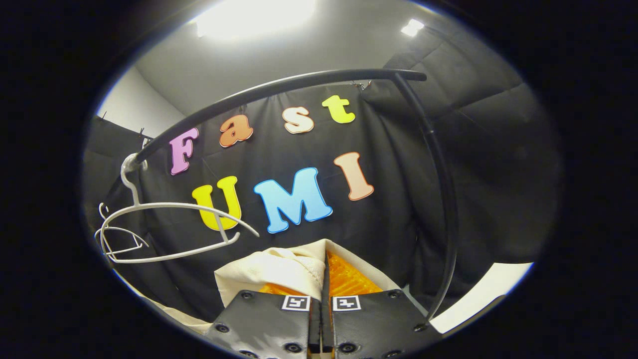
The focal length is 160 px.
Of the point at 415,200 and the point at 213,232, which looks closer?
the point at 213,232

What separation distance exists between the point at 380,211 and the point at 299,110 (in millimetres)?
864

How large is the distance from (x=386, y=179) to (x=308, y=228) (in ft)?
1.78

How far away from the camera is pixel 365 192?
0.86m

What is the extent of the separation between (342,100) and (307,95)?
0.846 feet

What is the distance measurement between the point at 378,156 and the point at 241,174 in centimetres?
79.3

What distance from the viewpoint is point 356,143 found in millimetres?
926

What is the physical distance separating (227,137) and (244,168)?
26.7cm

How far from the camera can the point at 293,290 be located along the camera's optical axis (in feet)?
0.26

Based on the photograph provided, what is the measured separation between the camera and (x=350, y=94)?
104.2 centimetres

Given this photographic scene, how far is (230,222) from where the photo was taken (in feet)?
2.28

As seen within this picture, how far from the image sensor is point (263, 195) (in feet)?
2.47

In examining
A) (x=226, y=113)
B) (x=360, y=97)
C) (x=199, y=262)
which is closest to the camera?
(x=199, y=262)

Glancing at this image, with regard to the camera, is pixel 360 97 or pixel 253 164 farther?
pixel 360 97

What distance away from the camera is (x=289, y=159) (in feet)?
2.70

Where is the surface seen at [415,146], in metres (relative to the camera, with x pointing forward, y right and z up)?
(0.738, 0.518, 0.226)

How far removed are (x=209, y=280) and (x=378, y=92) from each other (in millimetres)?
1696

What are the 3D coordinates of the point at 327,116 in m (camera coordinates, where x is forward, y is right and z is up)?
(0.941, 0.047, 0.483)

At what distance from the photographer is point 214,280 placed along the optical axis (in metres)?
0.57

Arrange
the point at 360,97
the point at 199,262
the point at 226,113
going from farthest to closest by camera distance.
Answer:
the point at 360,97 > the point at 226,113 > the point at 199,262

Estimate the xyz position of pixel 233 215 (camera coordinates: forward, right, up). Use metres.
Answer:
(0.709, -0.445, -0.183)

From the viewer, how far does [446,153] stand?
0.56 m
